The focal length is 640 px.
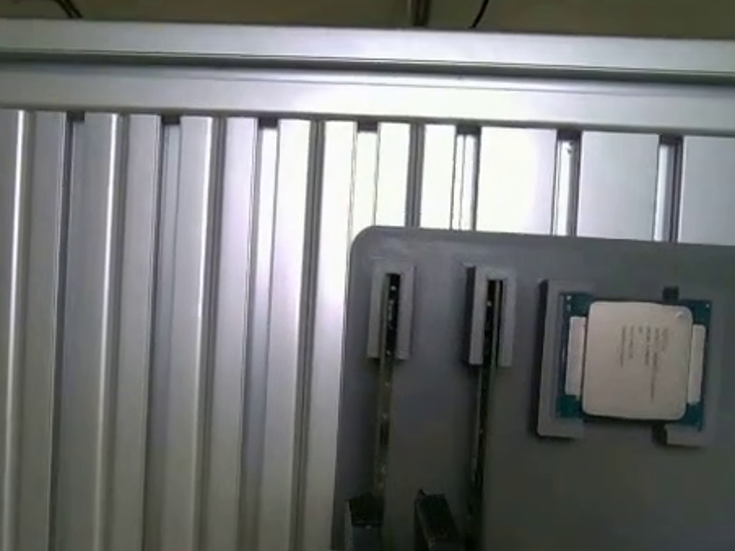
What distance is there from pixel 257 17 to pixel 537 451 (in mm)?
1045

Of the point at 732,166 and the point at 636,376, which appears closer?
the point at 636,376

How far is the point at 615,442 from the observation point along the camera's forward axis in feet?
0.80

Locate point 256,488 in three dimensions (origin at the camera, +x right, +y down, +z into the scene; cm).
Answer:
(-4.5, 8.6, 25.1)

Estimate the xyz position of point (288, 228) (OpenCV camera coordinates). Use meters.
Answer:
(-0.031, -0.019, 0.257)

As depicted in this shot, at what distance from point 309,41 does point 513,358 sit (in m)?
0.15

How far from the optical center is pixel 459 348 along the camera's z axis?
0.25 metres

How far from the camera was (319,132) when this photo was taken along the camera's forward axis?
261mm

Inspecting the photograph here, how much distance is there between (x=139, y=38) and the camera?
0.855 feet

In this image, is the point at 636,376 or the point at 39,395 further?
the point at 39,395

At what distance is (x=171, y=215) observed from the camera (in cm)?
25.9

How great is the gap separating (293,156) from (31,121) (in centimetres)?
11.0

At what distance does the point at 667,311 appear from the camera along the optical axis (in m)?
0.23

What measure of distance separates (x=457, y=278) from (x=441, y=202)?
0.103 feet

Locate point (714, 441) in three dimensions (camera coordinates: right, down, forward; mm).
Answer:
(132, 63, 242)

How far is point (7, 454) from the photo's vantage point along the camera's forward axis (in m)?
0.25

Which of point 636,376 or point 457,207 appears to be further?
point 457,207

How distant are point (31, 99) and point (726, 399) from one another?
299mm

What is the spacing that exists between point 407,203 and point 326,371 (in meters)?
0.07

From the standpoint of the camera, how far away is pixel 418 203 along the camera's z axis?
25.7 centimetres

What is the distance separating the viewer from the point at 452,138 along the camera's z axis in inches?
10.14
